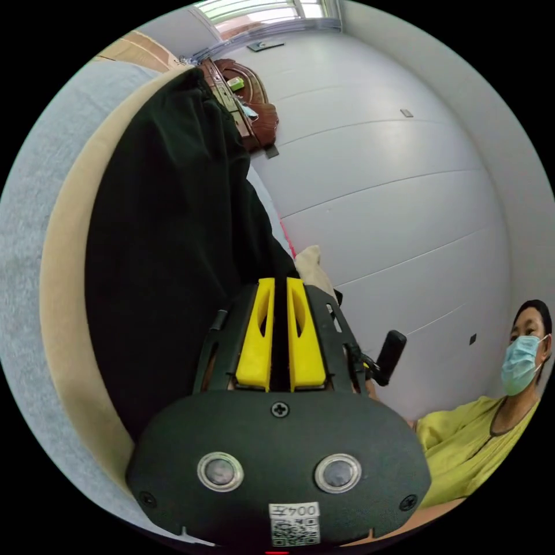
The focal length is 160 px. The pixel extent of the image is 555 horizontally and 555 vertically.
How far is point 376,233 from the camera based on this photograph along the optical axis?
2.826 ft

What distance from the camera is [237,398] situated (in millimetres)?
48

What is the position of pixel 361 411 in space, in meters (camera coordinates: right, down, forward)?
(0.028, 0.046, 0.043)

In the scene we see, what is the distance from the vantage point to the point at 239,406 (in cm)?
4.6

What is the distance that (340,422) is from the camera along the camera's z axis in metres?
0.04

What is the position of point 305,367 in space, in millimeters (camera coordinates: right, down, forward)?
(11, 37, 66)

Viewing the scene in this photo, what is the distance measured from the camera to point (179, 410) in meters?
0.04

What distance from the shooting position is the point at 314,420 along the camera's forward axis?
0.138 feet

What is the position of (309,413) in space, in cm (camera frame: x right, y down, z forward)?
(1.0, 4.4, 4.4)

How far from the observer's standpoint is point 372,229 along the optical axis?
0.86 meters

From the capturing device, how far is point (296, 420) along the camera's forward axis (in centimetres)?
4.2

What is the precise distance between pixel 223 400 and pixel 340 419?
0.135 ft

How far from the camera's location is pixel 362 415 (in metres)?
0.04

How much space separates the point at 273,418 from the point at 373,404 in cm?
3.7
